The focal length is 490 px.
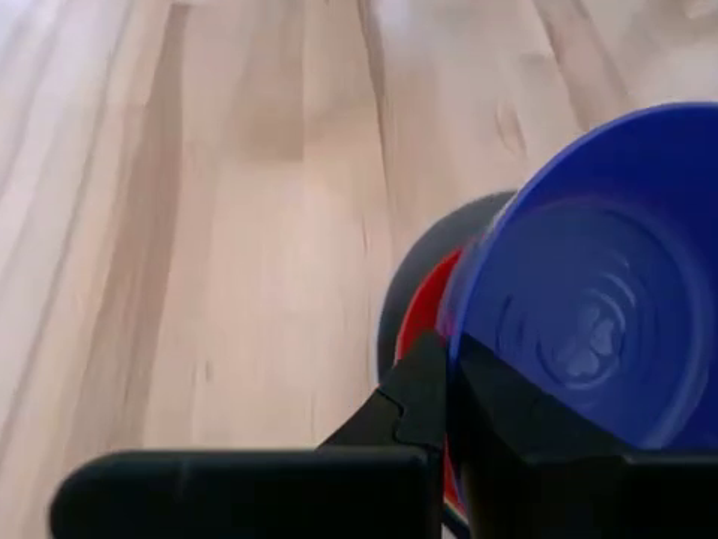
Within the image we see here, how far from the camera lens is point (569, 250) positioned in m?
0.134

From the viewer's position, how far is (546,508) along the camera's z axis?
0.161ft

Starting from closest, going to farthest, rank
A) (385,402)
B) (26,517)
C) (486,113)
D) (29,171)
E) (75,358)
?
(385,402) → (26,517) → (75,358) → (29,171) → (486,113)

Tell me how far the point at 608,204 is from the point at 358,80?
228mm

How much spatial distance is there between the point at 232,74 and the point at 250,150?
0.069 metres

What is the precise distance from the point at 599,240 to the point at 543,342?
3.4 cm

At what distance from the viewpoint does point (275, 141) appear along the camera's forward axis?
290mm

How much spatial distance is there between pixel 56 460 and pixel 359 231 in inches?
6.42

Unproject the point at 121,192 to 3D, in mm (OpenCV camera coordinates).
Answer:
(-123, -40, 265)

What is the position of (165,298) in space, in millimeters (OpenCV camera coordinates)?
(-90, 14, 234)

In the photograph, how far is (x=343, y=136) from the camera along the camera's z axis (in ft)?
0.965

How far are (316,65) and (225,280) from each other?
170mm

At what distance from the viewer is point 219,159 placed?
0.918 ft

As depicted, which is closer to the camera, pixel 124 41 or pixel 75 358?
pixel 75 358

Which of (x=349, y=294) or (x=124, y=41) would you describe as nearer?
(x=349, y=294)

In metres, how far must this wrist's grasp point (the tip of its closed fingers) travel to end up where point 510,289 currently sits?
0.036

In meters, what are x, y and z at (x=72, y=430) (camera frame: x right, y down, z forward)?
(-0.114, 0.064, 0.202)

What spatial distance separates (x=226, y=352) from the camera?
0.726 ft

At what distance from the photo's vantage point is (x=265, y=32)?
0.342 m

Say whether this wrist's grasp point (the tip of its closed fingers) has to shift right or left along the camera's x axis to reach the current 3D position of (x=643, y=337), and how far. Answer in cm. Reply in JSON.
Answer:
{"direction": "right", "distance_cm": 6.6}

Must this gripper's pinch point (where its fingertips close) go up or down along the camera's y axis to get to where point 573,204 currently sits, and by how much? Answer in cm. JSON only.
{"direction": "up", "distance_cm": 3.9}

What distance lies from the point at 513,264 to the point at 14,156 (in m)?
0.274

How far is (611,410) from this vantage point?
0.138 meters

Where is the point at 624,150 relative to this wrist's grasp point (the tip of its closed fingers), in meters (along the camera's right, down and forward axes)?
(0.048, -0.050, 0.010)

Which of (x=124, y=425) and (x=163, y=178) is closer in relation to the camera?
(x=124, y=425)

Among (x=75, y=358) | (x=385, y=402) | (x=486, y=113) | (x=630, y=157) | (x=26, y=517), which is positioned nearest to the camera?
(x=385, y=402)

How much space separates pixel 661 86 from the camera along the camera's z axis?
33.9 cm
